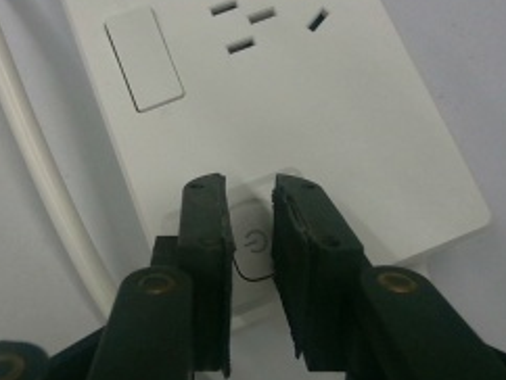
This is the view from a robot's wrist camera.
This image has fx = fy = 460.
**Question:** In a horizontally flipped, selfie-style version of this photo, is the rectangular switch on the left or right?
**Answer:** right

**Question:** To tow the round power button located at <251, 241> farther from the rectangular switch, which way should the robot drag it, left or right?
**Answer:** right

